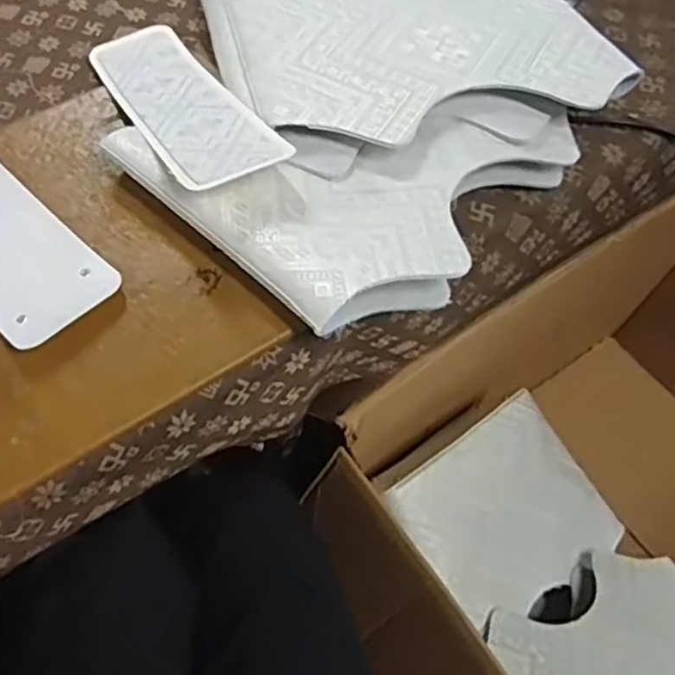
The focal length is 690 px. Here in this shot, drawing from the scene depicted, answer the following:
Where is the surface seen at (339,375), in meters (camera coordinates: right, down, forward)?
(-0.001, 0.031, 0.618)

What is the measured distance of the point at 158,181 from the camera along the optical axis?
0.485m

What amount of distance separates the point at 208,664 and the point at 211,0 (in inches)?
23.08

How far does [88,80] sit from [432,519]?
0.627 metres

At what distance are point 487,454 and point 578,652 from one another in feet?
0.769

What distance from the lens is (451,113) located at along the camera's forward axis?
0.557m

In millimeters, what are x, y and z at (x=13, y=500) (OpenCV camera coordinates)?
(-198, 99, 413)

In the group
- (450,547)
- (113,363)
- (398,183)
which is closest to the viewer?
(113,363)

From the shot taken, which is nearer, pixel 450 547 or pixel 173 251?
pixel 173 251

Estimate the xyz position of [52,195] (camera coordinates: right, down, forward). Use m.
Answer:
(-0.228, -0.113, 0.516)

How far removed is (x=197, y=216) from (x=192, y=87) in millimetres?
151

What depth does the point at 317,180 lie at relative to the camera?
1.704ft

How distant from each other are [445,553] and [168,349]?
0.540 m

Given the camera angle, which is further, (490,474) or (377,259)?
(490,474)

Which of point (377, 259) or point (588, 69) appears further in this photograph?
point (588, 69)

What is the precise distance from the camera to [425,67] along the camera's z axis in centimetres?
56.4

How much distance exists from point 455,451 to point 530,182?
427 mm

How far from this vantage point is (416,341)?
60.7 cm

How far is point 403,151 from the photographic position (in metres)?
0.540

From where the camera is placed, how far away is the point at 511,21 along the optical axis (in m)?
0.605

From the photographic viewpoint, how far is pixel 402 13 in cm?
60.2

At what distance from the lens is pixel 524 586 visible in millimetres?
954

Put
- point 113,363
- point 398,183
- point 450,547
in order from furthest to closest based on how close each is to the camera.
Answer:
point 450,547
point 398,183
point 113,363
